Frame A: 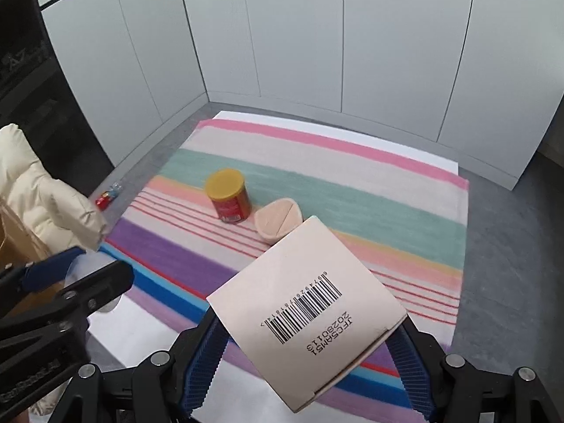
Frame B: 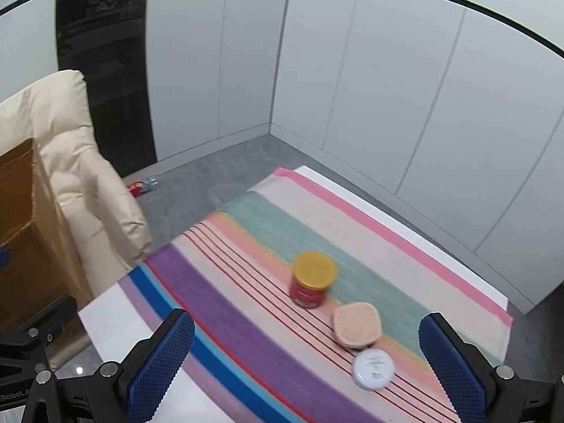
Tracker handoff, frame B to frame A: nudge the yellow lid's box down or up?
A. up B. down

A

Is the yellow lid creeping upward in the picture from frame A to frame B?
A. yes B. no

B

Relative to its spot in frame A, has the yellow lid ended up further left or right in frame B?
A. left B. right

B

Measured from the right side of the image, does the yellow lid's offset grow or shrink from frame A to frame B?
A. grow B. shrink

B

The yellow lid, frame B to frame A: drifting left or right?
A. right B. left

B

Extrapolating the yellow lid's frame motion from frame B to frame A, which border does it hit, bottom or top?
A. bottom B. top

B

